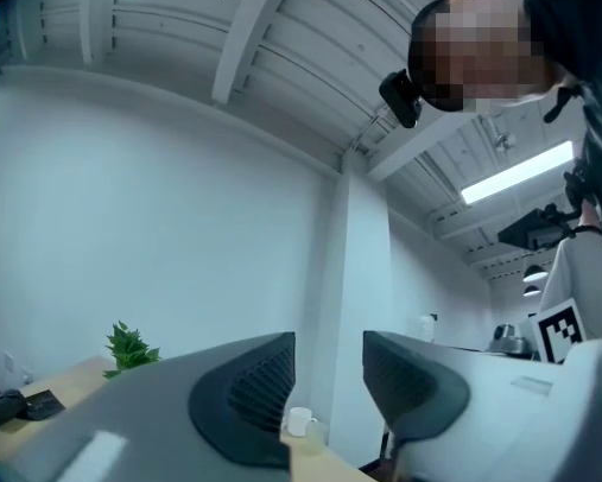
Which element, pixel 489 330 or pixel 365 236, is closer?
pixel 365 236

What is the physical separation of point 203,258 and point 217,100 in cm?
125.3

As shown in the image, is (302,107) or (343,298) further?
(302,107)

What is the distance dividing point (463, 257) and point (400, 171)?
2653 mm

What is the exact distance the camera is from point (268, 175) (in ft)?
4.582

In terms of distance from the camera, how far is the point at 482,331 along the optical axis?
243.4 centimetres

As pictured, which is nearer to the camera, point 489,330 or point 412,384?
point 412,384

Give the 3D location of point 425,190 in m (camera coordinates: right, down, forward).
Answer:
(1.636, -0.704, 2.003)

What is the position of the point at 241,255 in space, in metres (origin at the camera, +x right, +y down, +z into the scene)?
(-0.375, 0.091, 1.125)

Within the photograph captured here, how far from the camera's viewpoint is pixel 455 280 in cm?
230.5

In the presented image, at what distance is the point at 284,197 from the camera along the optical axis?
1401mm

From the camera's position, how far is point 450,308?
2.008 m

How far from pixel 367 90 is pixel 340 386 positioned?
85.42 inches

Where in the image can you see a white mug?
[298,423]

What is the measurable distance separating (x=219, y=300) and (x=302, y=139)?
58.06 inches

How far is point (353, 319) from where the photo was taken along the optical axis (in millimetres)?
1046

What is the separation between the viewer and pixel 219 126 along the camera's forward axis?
131.8 cm

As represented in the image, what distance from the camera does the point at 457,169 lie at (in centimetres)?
155.7
